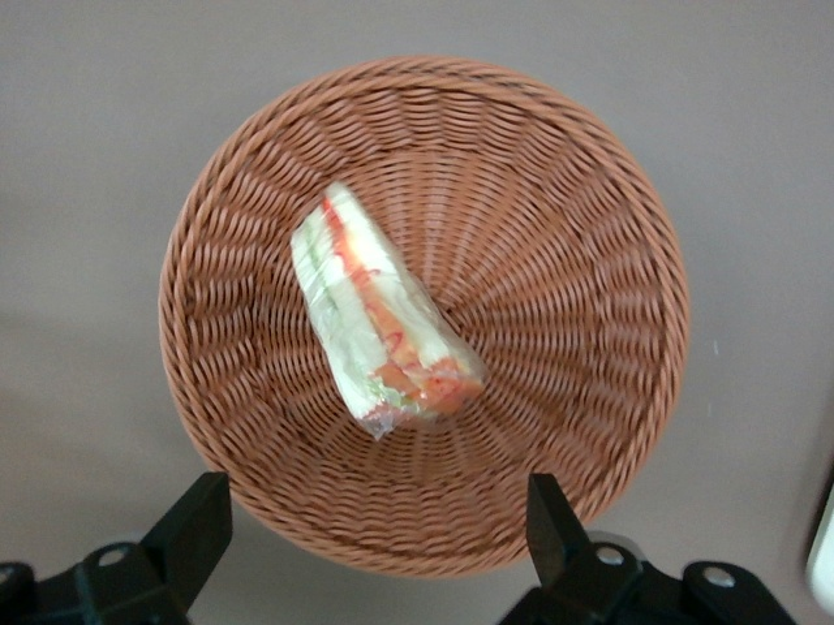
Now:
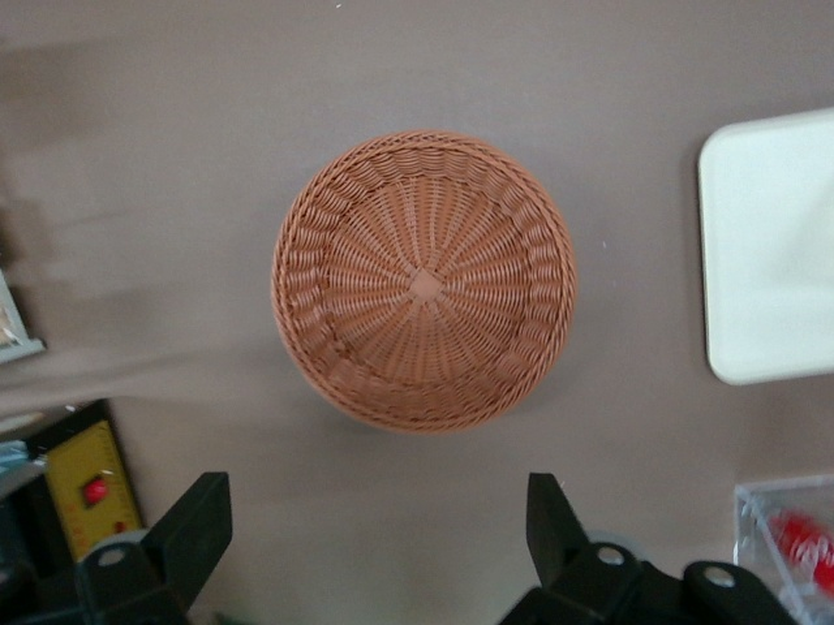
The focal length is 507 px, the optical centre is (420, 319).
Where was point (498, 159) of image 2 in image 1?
[616, 161]
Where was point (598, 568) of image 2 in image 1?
on the gripper
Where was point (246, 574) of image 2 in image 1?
out of view
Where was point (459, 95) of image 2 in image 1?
[573, 42]
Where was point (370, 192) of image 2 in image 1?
[383, 151]
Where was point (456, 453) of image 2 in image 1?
[393, 586]
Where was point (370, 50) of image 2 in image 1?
out of view
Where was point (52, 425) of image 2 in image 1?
out of view
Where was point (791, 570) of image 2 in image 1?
out of view
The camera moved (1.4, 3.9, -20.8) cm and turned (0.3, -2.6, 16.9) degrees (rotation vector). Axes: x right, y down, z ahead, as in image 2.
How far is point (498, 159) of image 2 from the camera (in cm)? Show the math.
Match in image 1: (616, 161)
Lens distortion: small
Without the rotation = (616, 161) rotated by (-0.3, 2.6, -16.9) degrees = (587, 107)
Shift in x = 587 - 498 = 89 px
Pixels from centre = 587 - 420 = 167 px
Depth = (focal length × move right - pixels from centre × move ahead) / shift = (507 × 1.4 - 167 × (-20.8)) / 89 = (709.8 - (-3473.6)) / 89 = 4183.4 / 89 = 47.0 cm
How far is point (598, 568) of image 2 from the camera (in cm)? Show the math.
Match in image 1: it moves with the camera, so can't triangulate
Depth by eye ≈ 10.0 cm
